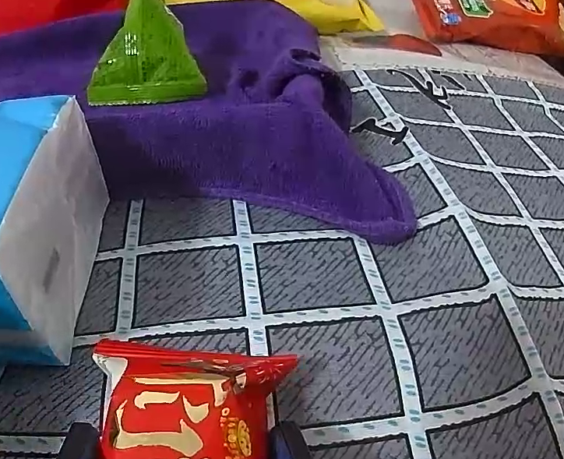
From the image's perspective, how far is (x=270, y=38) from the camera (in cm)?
29.1

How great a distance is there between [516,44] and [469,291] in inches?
14.12

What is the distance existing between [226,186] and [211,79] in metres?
0.112

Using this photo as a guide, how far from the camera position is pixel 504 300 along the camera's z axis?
151 mm

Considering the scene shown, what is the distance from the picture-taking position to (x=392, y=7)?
0.470 m

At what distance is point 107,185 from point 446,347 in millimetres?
143

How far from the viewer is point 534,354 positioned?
134 mm

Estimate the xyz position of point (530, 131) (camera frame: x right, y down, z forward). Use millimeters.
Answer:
(149, -62, 254)

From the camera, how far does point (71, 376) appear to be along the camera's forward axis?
0.420 ft

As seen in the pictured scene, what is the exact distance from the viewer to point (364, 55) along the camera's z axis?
33.7cm

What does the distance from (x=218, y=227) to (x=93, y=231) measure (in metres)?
0.047

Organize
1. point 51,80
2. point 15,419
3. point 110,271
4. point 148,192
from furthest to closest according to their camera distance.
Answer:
point 51,80, point 148,192, point 110,271, point 15,419

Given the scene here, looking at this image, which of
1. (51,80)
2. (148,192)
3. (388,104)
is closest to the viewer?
(148,192)

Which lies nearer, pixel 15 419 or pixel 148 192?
pixel 15 419

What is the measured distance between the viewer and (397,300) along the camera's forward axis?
15.3 cm

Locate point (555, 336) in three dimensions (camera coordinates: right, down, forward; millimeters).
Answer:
(94, 31, 141)

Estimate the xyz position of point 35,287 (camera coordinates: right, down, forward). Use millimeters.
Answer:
(-65, 14, 115)

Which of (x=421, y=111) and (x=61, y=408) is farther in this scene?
(x=421, y=111)

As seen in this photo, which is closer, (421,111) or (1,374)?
(1,374)

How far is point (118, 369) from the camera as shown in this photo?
10.8 cm

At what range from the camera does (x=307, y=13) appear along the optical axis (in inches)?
14.06

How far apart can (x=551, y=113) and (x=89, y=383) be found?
30.6 centimetres

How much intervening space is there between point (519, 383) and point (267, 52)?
0.741 ft
